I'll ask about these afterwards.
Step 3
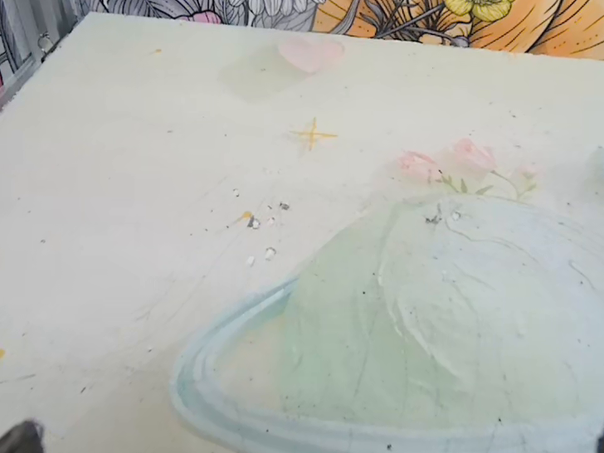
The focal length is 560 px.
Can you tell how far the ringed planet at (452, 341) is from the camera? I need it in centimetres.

25.4 centimetres

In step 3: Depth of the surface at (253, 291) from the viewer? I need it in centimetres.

27.2 centimetres

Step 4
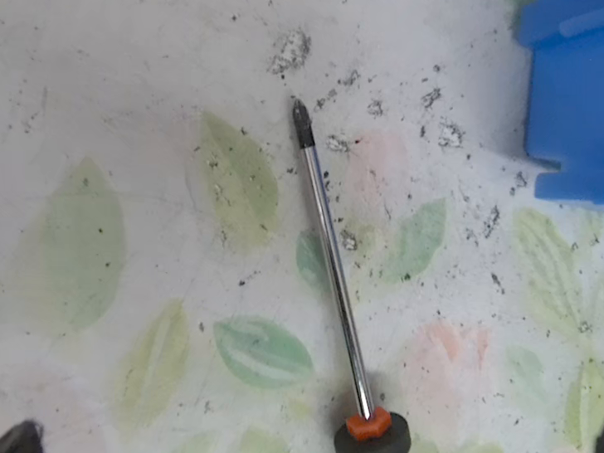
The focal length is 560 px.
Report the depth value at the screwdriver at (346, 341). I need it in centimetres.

19.7 centimetres

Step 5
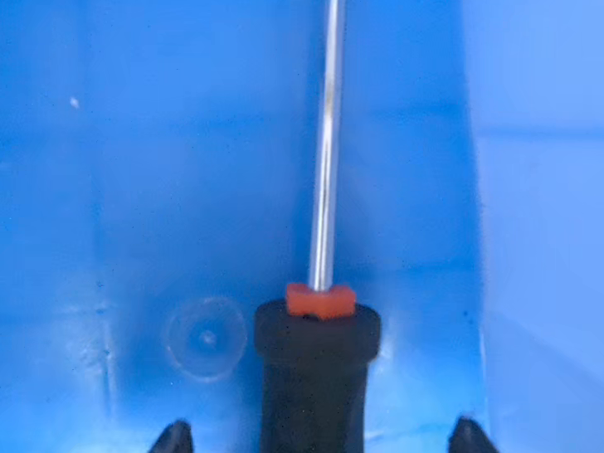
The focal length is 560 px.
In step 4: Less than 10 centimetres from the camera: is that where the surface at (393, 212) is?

no

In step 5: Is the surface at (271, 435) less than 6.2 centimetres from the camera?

no

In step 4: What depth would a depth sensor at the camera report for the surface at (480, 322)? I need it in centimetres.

22.0 centimetres

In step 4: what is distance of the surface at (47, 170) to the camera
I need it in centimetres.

16.5 centimetres

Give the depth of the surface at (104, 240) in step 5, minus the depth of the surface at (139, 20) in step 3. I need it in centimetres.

-32.2 centimetres

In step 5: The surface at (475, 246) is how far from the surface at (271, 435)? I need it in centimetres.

5.9 centimetres

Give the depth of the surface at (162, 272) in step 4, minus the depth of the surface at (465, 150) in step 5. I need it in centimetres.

5.3 centimetres

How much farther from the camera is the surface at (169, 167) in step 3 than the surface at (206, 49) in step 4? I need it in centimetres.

15.0 centimetres

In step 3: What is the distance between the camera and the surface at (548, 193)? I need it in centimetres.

31.6 centimetres

